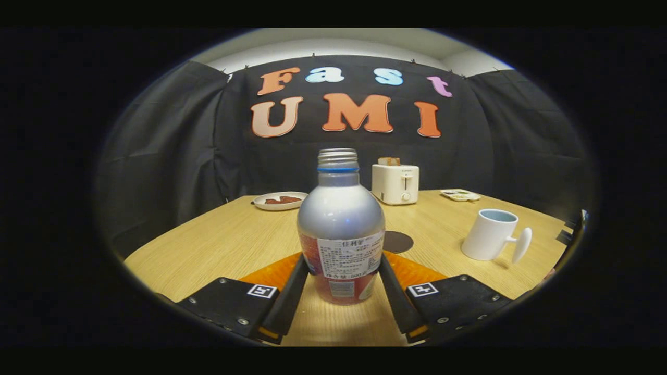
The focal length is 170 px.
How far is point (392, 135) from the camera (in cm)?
71.4
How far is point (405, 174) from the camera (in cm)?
46.1
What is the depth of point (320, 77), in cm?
64.5
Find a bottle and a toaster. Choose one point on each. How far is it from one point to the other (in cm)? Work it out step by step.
Bottle: at (341, 229), depth ≈ 9.4 cm
Toaster: at (394, 183), depth ≈ 46.5 cm
Difference across the image ≈ 17.2 cm
Depth difference = 46.5 - 9.4 = 37.1 cm
Distance = sqrt(difference across the image^2 + depth difference^2) = sqrt(17.2^2 + 37.1^2) = 40.9 cm
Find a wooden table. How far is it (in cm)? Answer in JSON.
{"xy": [218, 249], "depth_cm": 23.3}
